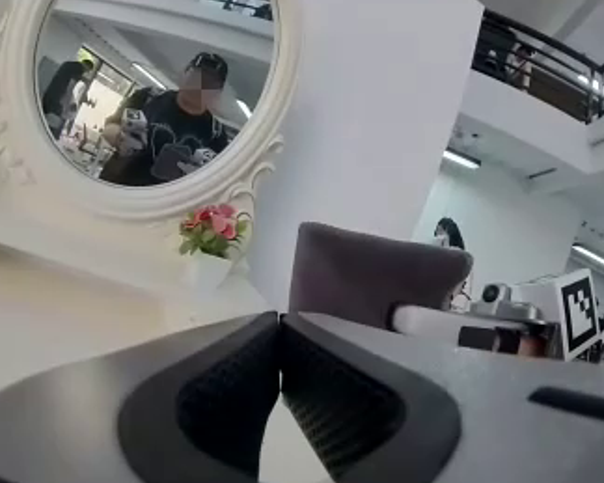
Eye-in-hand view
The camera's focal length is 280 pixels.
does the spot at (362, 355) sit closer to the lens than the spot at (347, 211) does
Yes
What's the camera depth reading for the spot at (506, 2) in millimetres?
3224 millimeters
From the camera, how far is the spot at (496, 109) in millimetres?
2090 millimeters
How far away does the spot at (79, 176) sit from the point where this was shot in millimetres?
387 millimeters
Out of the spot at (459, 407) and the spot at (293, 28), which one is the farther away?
The spot at (293, 28)
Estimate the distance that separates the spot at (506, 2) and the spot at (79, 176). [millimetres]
6233 millimeters
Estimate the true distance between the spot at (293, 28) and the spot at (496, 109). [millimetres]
2476 millimeters
